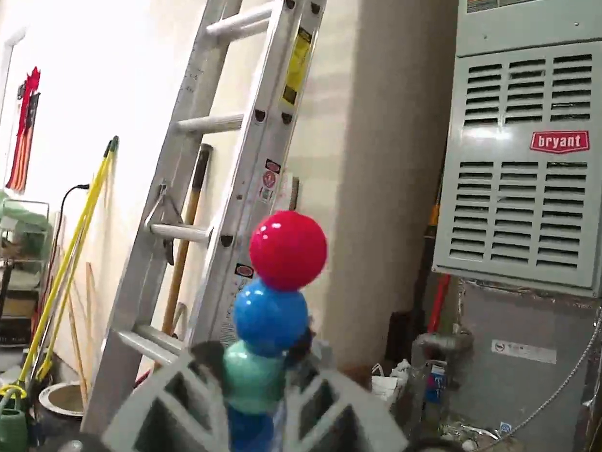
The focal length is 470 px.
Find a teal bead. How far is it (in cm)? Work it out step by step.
Location: (252, 377)
Edge pixels: (253, 352), (253, 414)
Size in the image = 414 - 352 = 62 px
Actual size ≈ 1.4 cm
Distance from the camera = focal length × actual size / size in the image = 470 × 1.4 / 62 = 10.6 cm
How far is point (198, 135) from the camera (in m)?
1.415
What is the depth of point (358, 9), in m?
1.271
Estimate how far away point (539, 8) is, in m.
0.942
